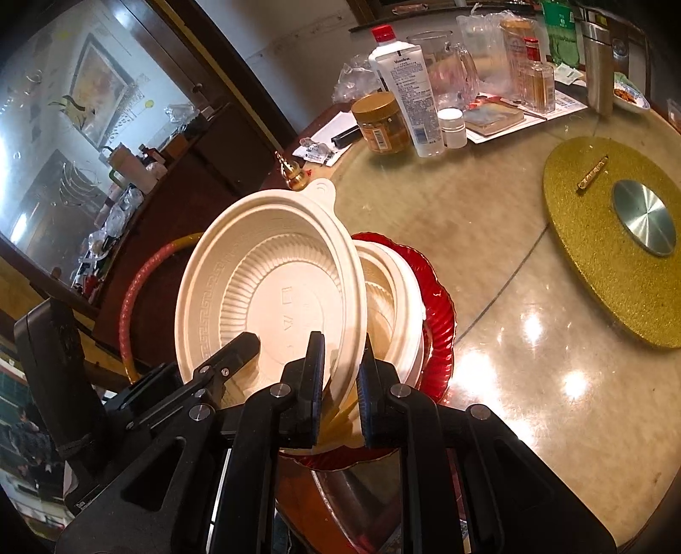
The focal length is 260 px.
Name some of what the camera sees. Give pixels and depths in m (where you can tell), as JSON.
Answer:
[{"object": "gold turntable disc", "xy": [613, 239]}, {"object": "jar", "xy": [379, 124], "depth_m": 0.309}, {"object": "red glass plate", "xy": [439, 307]}, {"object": "cream plastic bowl", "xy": [273, 290], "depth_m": 0.182}]

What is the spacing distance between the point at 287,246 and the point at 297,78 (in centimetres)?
172.0

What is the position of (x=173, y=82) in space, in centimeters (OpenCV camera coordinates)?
(-86.8, -104.2, 89.1)

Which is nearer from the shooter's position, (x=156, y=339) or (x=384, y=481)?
(x=384, y=481)

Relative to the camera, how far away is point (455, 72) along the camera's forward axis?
27.3 cm

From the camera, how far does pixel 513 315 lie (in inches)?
8.22

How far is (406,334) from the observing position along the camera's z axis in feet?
0.38

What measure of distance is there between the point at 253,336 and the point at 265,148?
4.829 ft

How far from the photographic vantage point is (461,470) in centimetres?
5.6

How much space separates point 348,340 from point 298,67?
177.9 cm

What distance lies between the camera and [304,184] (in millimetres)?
454

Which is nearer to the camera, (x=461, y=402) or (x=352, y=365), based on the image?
(x=352, y=365)

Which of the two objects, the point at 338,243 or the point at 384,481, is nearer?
the point at 338,243

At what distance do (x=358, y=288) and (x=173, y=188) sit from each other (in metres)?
1.10

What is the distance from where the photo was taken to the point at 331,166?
450mm

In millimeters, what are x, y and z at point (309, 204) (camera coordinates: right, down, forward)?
(-14, -38, 130)

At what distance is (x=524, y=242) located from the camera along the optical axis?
0.766 ft

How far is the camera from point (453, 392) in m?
0.20
